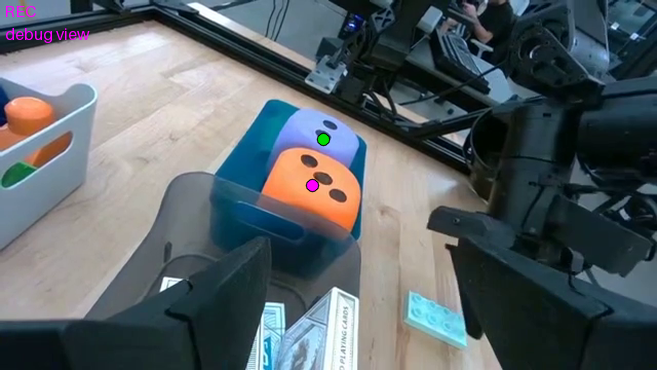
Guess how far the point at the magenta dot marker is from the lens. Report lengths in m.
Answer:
0.273
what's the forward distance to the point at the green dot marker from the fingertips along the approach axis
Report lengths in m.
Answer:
0.234
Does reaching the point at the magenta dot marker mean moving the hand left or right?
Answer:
left
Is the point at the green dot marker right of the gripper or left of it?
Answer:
left
